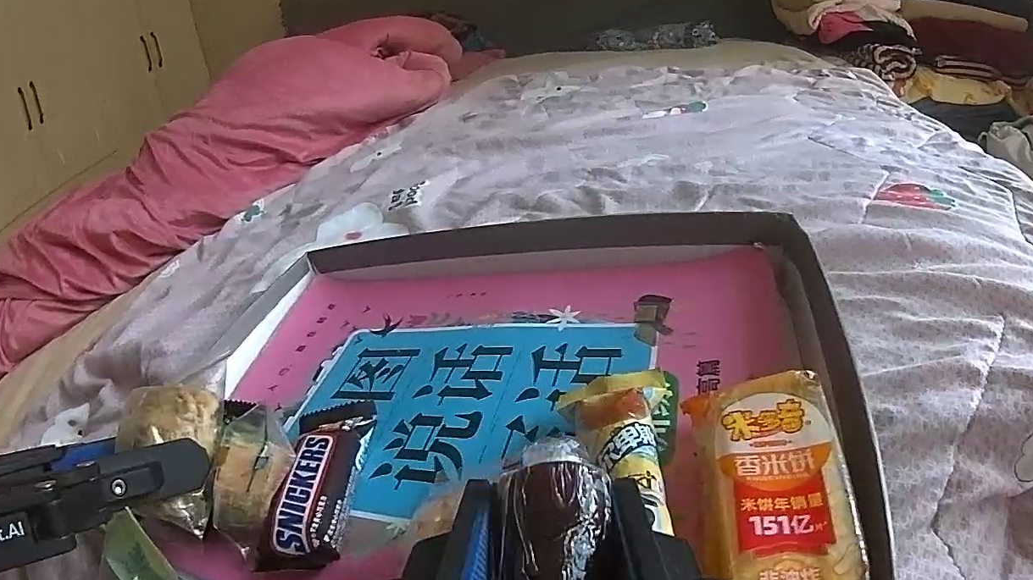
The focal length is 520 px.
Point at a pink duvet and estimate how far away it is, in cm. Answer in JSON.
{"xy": [298, 98], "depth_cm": 64.3}
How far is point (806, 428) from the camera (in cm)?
13.9
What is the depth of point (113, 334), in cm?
35.1
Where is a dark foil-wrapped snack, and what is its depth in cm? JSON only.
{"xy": [558, 495], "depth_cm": 10.3}
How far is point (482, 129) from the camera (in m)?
0.613
